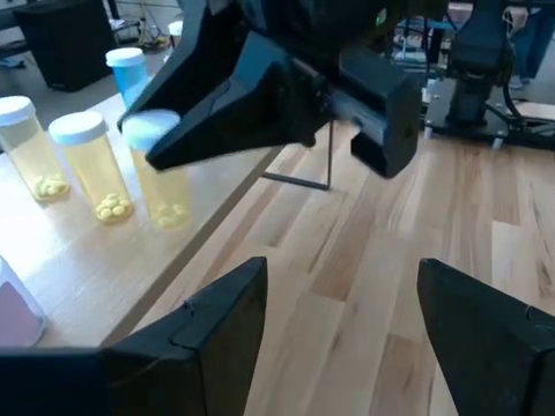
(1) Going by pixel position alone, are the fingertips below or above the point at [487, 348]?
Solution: above
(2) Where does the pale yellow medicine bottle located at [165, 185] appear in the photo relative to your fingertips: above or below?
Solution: above
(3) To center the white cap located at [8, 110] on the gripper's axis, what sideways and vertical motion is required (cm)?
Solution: left by 18.6 cm, up by 3.7 cm
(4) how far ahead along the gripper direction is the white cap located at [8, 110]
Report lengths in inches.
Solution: 4.8 in
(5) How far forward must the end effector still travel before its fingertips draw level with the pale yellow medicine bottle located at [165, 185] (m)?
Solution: 0.102 m
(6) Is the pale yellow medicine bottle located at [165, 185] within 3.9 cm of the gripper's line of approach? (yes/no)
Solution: no
